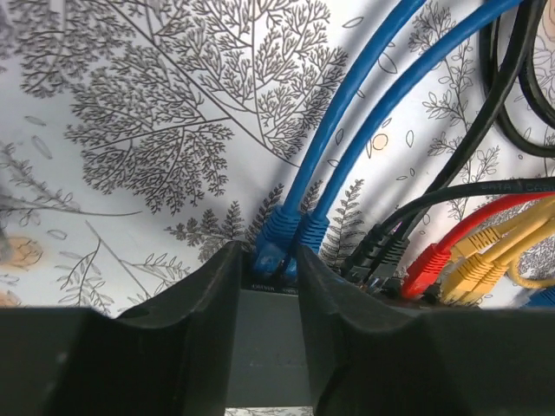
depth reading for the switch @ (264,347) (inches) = 6.7
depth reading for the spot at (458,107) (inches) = 5.6
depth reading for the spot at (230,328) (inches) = 4.5
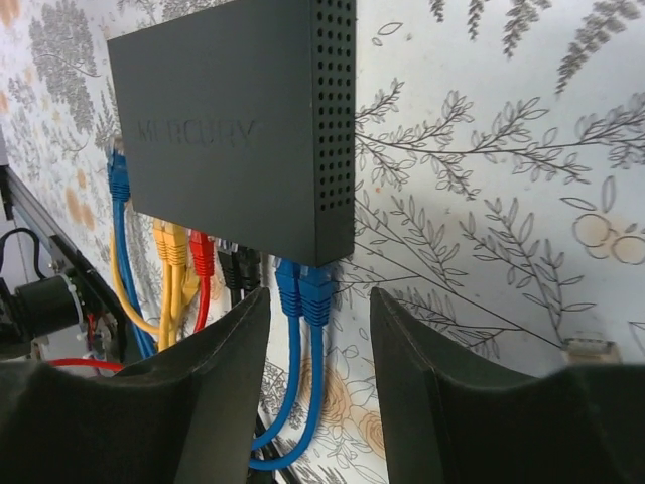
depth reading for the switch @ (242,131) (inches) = 6.5
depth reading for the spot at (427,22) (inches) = 5.0
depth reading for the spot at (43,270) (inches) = 23.6
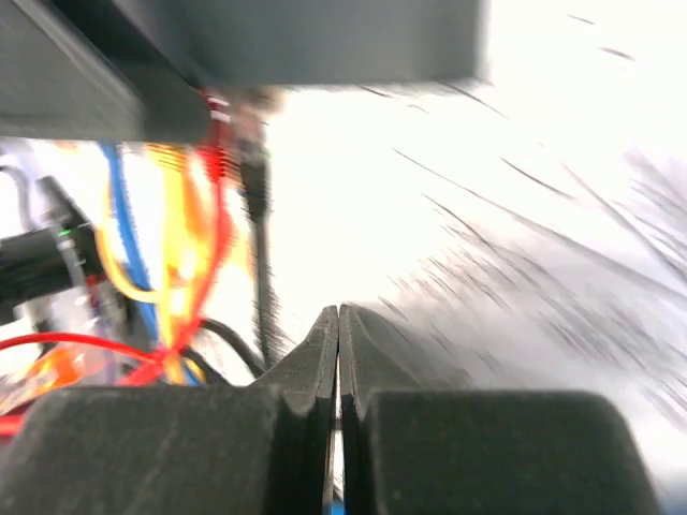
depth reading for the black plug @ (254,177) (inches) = 6.5
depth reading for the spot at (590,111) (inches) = 3.2
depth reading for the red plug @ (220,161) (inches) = 6.4
